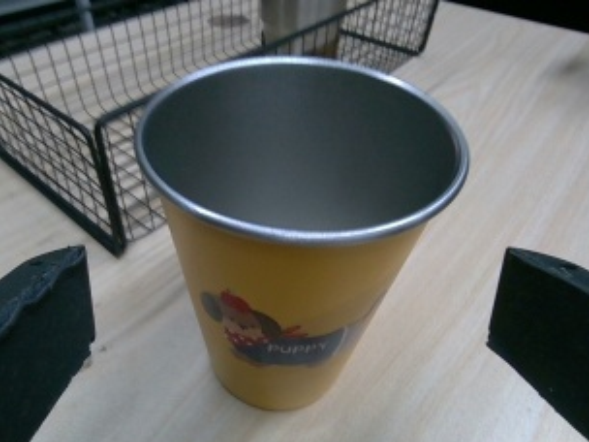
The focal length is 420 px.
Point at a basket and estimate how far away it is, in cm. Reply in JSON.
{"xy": [59, 92], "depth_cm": 36.2}
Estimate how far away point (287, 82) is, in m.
0.143
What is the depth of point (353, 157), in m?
0.151
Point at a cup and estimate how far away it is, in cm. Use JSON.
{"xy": [303, 156], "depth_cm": 16.0}
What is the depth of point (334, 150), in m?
0.154
